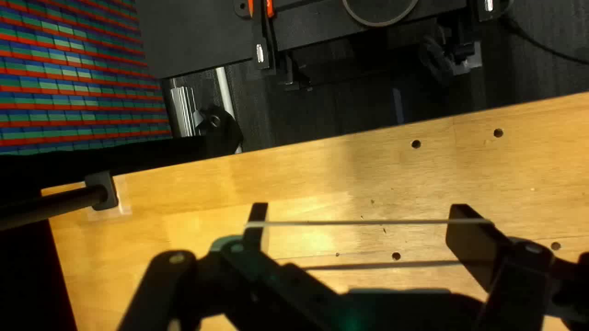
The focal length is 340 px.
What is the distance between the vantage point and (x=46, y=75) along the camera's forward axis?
77.0 centimetres

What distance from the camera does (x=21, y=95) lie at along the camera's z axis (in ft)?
2.348

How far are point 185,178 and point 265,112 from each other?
2.759 feet

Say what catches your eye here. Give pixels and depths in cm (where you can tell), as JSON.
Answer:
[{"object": "dark side bench", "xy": [193, 37], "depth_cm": 41.4}, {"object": "elastic band", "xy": [359, 222]}]

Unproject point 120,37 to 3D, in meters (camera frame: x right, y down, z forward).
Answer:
(-0.517, -0.385, 0.999)

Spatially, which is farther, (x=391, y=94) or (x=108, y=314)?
(x=391, y=94)

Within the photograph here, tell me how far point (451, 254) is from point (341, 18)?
288 millimetres

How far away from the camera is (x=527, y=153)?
1.096 ft

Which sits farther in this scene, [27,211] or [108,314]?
[108,314]

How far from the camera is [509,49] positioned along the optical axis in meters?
1.023

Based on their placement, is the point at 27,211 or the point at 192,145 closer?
the point at 27,211

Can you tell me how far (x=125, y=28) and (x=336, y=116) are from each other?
0.716m

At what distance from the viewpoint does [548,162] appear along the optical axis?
331 millimetres

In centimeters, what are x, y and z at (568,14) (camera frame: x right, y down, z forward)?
(78.8, -44.1, 97.6)

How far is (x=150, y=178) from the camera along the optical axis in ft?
1.483

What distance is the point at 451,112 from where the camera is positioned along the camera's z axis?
1.087m

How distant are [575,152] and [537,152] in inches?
1.26

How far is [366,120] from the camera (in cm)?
115.5
